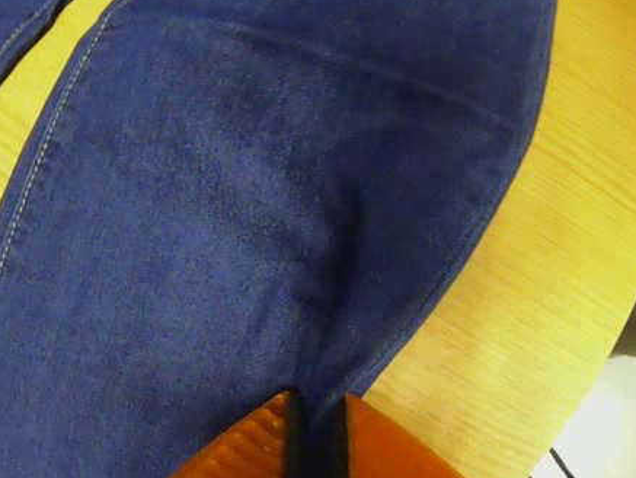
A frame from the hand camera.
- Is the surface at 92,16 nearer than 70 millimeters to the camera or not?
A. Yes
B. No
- B
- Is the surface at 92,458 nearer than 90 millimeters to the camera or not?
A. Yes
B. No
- B
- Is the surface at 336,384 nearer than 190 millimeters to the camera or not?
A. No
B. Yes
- B
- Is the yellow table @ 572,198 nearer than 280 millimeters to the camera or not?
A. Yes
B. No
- A
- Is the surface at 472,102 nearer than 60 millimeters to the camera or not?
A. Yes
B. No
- B
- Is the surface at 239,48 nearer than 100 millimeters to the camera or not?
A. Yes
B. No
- B
